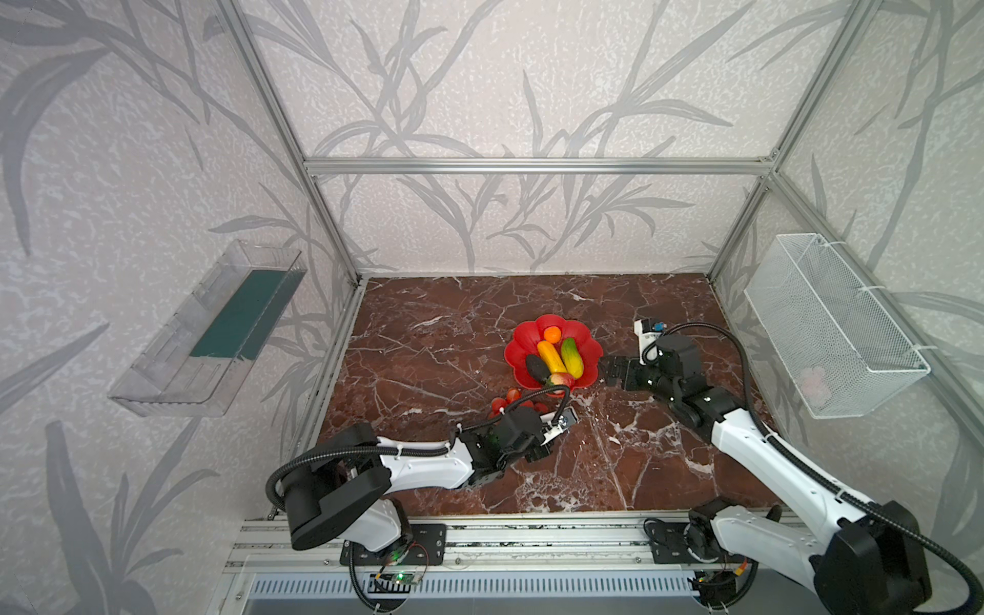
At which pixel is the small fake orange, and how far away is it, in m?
(552, 334), 1.045 m
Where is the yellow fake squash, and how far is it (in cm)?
(555, 363), 98.0 cm
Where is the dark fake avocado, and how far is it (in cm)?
(537, 368), 96.9 cm
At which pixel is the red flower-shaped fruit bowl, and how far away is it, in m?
(527, 335), 1.062 m
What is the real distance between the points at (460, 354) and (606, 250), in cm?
56.9
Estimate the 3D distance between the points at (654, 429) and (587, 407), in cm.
16.7
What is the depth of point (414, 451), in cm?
52.1
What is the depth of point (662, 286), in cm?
121.9
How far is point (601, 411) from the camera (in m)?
0.943
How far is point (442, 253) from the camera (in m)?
1.212
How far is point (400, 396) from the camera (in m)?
0.970
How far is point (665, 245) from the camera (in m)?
1.208
